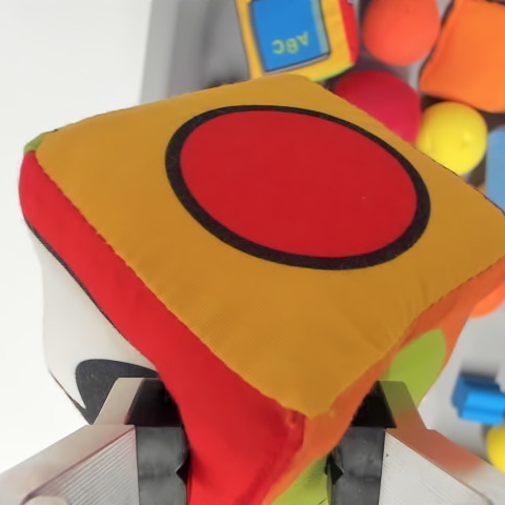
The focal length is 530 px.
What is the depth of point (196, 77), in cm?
42.7
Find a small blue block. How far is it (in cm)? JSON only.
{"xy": [480, 400], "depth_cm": 52.2}
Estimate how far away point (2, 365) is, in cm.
54.5
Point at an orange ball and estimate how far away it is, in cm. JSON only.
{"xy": [400, 28], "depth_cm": 40.7}
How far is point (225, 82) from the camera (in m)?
0.45
